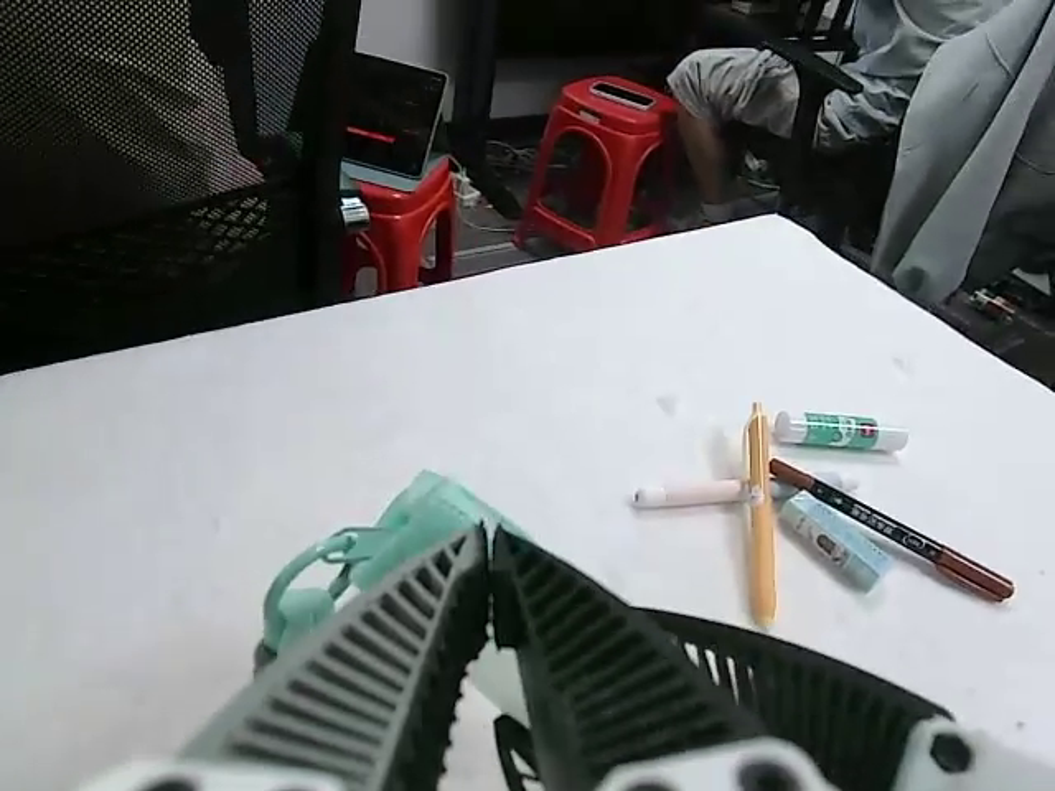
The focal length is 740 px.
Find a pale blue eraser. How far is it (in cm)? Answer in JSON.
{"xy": [833, 541], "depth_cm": 36.1}
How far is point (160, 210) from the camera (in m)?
0.61
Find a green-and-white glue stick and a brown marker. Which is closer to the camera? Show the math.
Green-and-white glue stick: pixel (841, 432), depth ≈ 40.9 cm
Brown marker: pixel (894, 531), depth ≈ 36.2 cm
Depths: 36.2 < 40.9
Answer: brown marker
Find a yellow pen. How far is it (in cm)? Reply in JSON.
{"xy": [759, 531], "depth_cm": 36.1}
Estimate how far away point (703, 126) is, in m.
1.25
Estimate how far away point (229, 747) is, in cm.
8.0
